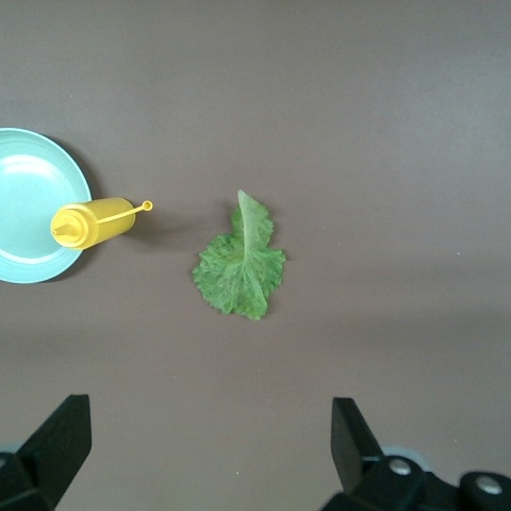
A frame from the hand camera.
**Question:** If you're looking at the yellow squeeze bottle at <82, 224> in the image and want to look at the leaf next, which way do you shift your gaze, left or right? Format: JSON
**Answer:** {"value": "right"}

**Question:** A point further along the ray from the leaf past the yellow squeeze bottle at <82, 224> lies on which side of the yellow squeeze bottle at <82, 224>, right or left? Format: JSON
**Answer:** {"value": "left"}

